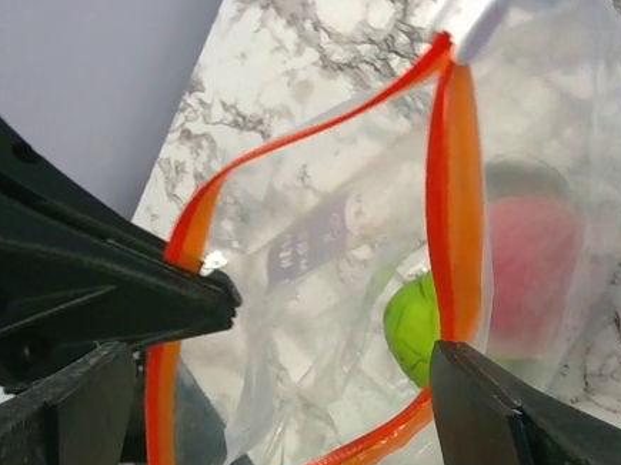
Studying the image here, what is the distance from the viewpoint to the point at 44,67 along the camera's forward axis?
64.4 cm

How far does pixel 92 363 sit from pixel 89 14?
1.991 feet

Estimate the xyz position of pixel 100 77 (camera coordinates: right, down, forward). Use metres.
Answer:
(-0.225, -0.166, 0.677)

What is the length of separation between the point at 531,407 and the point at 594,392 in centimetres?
23.9

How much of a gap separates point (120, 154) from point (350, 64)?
0.341 m

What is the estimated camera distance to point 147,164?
745 millimetres

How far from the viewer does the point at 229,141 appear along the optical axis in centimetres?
60.2

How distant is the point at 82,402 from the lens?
110 millimetres

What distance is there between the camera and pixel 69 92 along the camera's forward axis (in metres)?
0.666

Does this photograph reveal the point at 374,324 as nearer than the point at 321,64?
Yes

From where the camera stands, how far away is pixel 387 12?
18.78 inches

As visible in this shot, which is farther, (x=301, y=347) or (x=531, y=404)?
(x=301, y=347)

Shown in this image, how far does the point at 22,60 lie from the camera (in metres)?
0.630

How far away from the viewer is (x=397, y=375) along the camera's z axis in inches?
15.44

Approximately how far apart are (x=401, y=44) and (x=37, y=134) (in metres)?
0.415

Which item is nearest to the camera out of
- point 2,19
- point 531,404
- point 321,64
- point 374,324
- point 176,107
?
point 531,404

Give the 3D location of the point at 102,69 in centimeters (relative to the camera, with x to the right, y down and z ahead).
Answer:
(-22.3, -17.4, 67.4)

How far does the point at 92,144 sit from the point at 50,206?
549 mm

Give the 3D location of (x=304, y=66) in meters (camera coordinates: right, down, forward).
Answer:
(-0.005, -0.141, 0.539)

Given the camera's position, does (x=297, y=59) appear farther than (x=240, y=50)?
No

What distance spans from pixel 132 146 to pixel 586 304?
55.9 centimetres

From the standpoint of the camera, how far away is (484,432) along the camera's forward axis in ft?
0.344

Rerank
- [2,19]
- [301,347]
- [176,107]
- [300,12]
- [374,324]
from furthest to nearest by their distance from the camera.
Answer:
1. [176,107]
2. [2,19]
3. [300,12]
4. [301,347]
5. [374,324]
